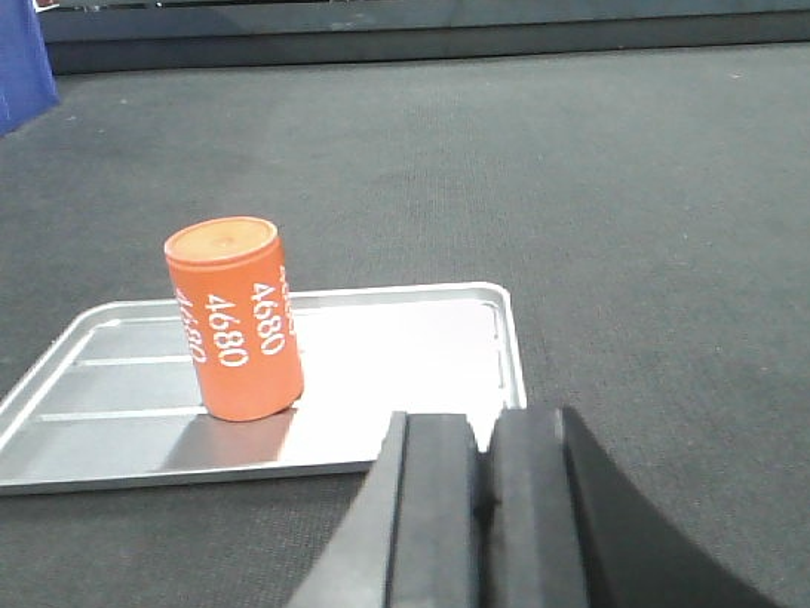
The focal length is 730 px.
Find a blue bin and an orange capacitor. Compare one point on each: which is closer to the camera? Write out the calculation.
Blue bin: at (27, 86), depth ≈ 78.6 cm
Orange capacitor: at (226, 261), depth ≈ 30.0 cm
Compare the depths: 30.0 < 78.6
Closer to the camera: orange capacitor
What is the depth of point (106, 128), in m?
0.76
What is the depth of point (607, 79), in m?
0.86
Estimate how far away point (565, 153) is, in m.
0.64
